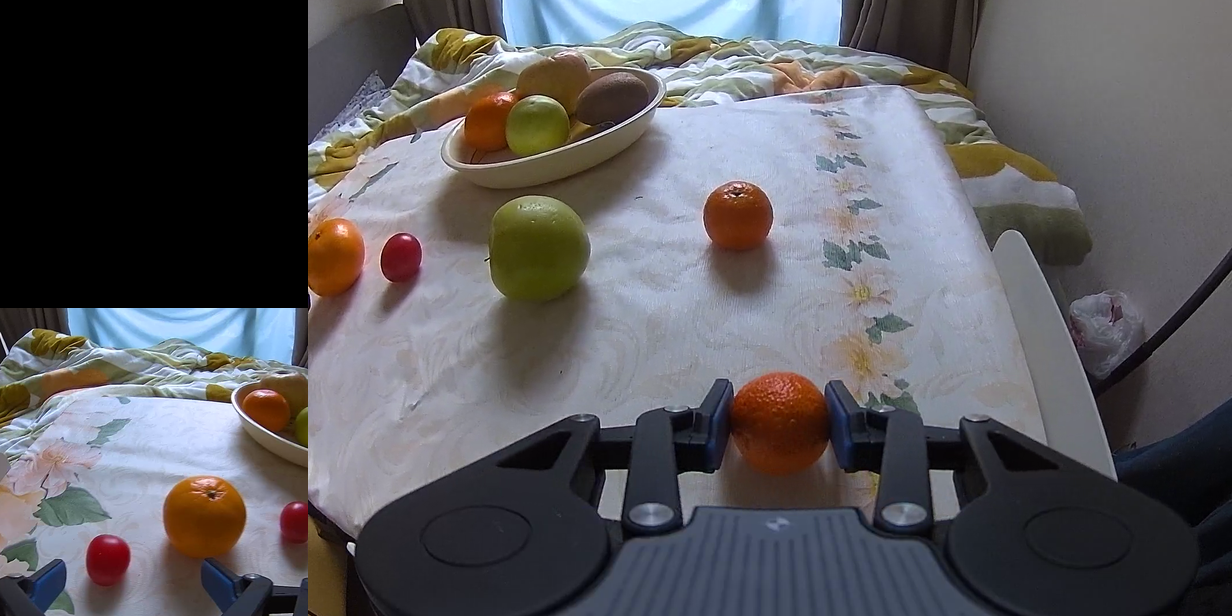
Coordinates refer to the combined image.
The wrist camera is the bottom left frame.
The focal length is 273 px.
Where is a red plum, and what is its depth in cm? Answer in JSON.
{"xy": [108, 559], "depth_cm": 16.9}
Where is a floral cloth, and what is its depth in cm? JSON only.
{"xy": [134, 436], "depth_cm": 30.9}
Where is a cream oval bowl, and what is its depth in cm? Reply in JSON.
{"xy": [298, 454], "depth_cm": 22.4}
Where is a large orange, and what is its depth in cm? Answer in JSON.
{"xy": [204, 516], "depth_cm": 16.1}
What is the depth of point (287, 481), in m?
0.234
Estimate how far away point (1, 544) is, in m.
0.210
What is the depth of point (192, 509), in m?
0.164
